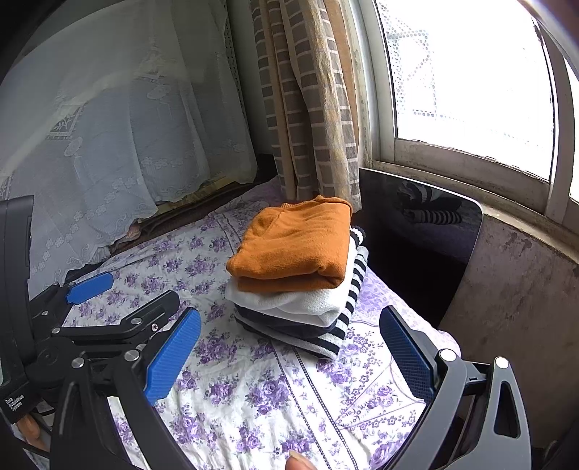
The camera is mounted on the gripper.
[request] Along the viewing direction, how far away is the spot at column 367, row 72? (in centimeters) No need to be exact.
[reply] 47
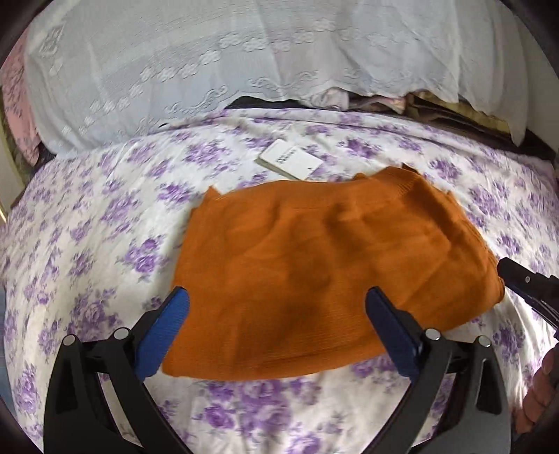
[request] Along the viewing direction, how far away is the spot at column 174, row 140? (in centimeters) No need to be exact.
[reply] 35
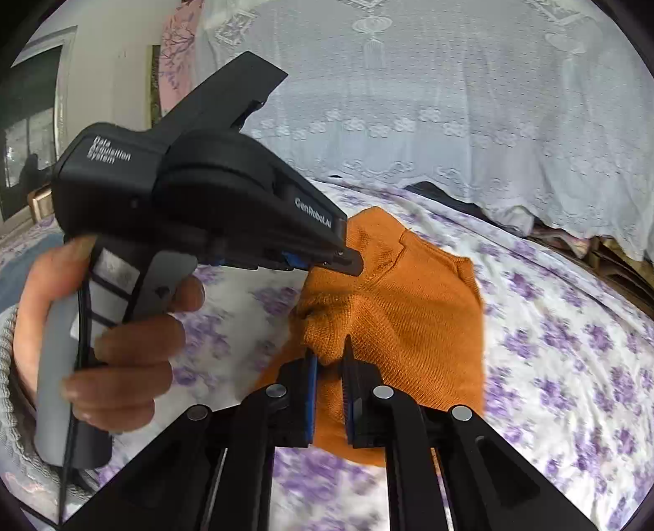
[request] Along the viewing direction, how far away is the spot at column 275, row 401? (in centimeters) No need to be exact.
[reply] 7
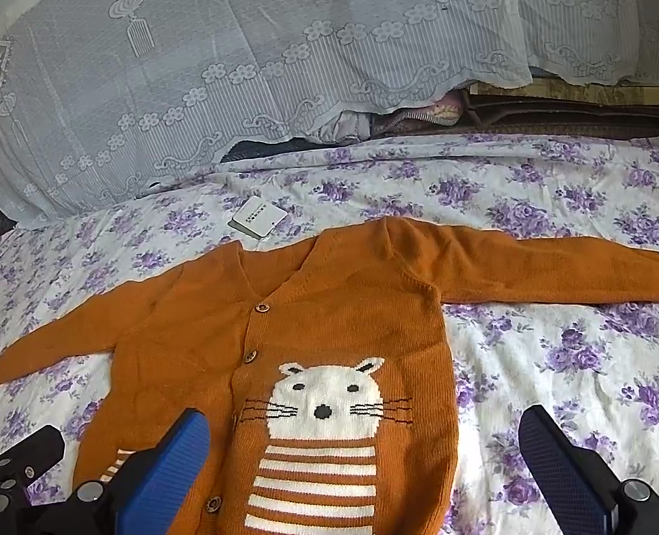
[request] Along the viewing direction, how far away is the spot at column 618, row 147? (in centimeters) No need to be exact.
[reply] 38
